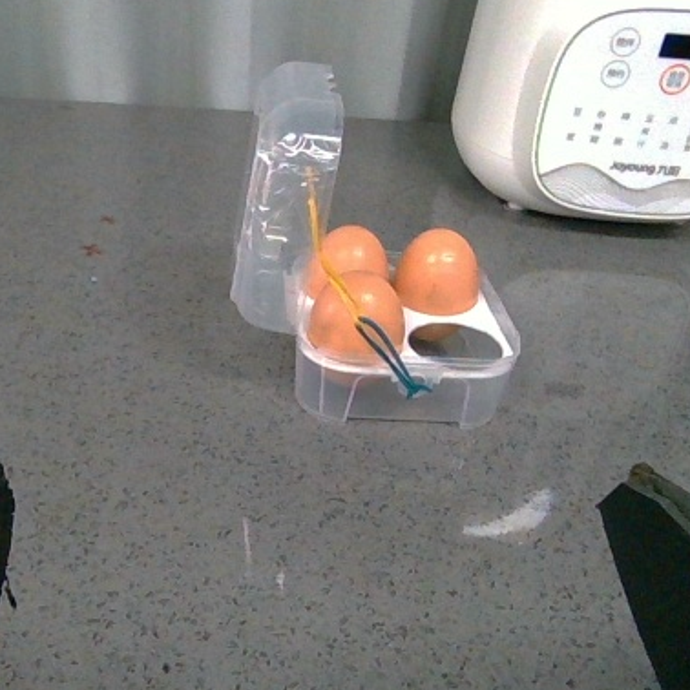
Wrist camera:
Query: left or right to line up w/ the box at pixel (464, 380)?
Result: right
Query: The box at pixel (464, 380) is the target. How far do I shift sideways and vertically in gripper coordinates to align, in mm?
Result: 87 right, then 104 down
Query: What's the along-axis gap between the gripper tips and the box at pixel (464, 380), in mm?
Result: 185
